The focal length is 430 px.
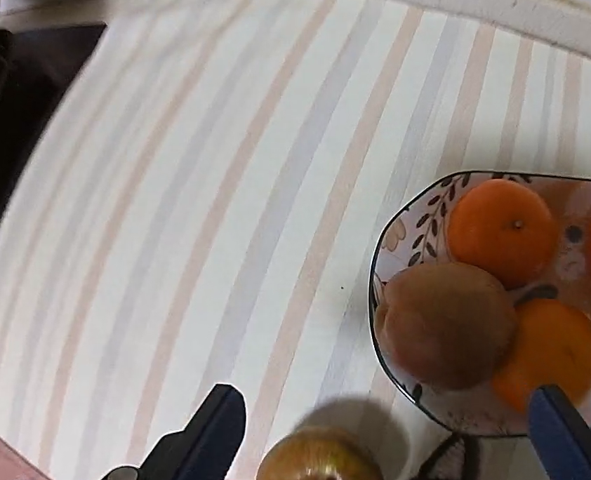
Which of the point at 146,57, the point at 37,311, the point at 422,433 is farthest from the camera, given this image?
the point at 146,57

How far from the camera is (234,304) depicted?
0.890ft

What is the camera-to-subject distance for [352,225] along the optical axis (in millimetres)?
273

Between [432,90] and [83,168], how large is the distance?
0.29m

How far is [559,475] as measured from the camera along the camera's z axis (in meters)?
0.07

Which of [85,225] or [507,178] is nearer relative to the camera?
[507,178]

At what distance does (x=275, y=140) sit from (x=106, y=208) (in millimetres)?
142

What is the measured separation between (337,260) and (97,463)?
22.4 centimetres

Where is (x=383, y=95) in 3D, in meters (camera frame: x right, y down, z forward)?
(0.062, -0.108, 0.303)

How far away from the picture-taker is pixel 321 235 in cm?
27.5

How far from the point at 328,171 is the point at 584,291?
7.35 inches

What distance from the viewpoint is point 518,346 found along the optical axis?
0.590ft

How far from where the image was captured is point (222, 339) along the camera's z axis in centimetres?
26.6

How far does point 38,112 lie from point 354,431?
16.29 inches

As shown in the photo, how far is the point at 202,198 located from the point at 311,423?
0.17 m

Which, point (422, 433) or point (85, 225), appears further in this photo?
point (85, 225)

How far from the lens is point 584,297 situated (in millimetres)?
222

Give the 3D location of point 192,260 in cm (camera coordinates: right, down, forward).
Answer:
(-7.0, 1.3, 28.7)

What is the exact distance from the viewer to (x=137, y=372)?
0.27 metres

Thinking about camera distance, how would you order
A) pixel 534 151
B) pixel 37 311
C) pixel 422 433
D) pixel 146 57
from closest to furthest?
pixel 422 433
pixel 534 151
pixel 37 311
pixel 146 57

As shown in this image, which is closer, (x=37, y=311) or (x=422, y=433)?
(x=422, y=433)

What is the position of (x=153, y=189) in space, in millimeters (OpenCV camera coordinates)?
(-108, -38, 312)

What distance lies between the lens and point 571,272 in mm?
228
